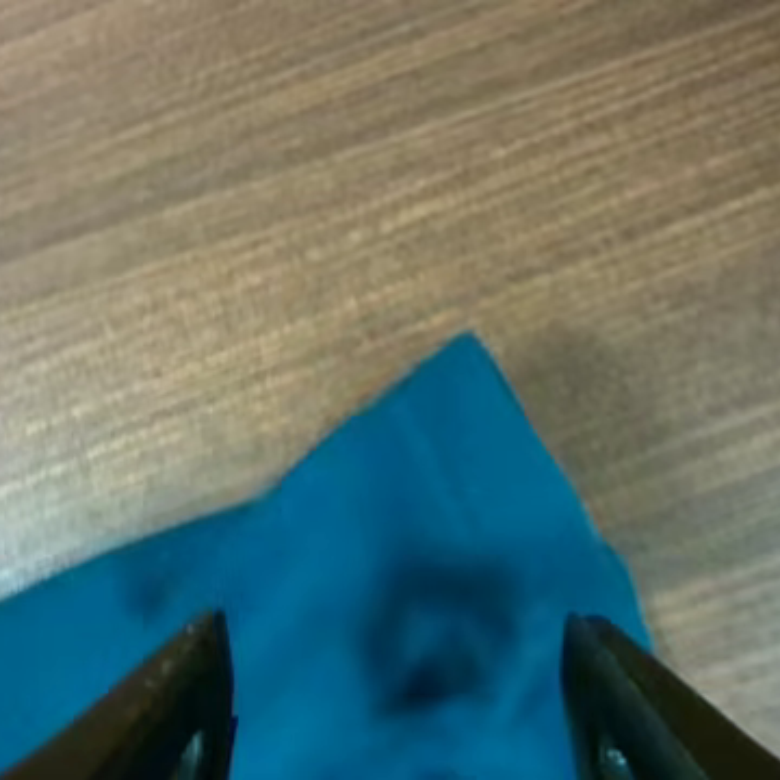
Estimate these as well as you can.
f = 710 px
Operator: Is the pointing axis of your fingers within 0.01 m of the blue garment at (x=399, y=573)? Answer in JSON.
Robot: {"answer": false}
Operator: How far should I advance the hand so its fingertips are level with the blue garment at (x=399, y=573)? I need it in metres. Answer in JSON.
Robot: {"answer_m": 0.040}
